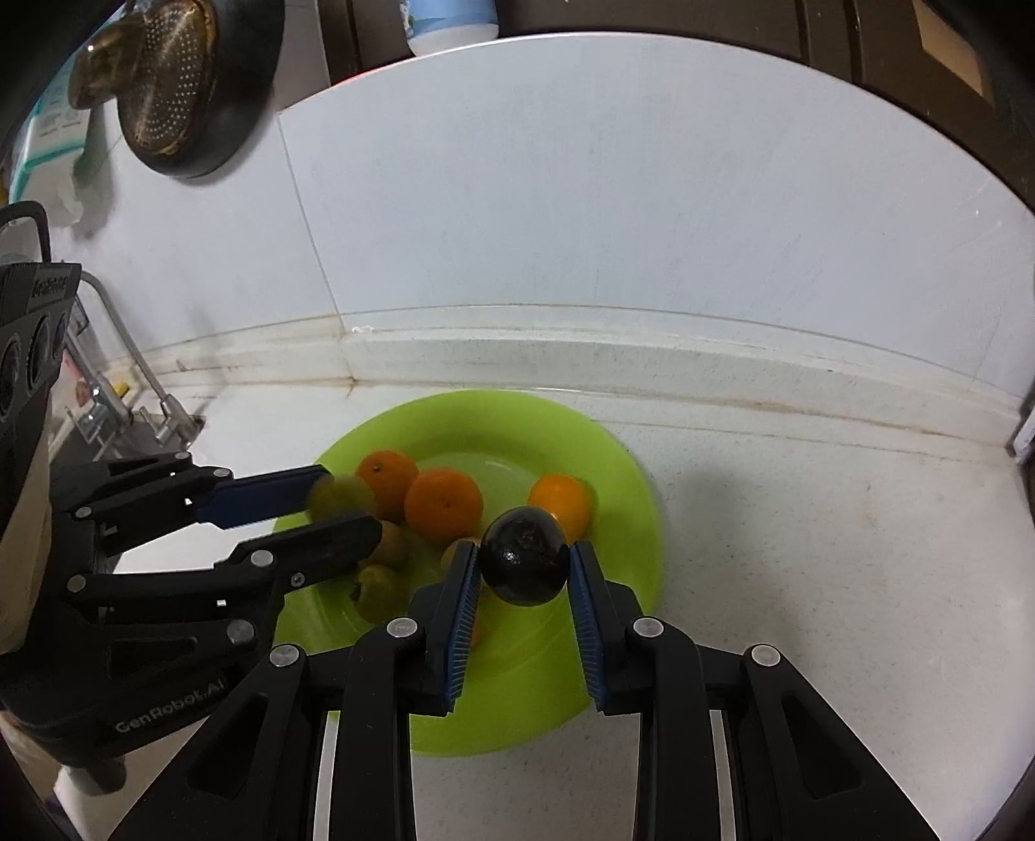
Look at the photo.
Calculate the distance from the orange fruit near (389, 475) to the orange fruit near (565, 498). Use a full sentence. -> In the real scene, the orange fruit near (389, 475) and the orange fruit near (565, 498) are separated by 9.1 cm, point to point.
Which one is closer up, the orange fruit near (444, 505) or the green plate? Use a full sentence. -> Of the two, the orange fruit near (444, 505) and the green plate, the one nearest the camera is the green plate.
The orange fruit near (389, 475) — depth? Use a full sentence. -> Seen from the camera, the orange fruit near (389, 475) lies at a depth of 20.0 cm.
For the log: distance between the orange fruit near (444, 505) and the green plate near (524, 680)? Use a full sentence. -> The straight-line distance between the orange fruit near (444, 505) and the green plate near (524, 680) is 8.7 cm.
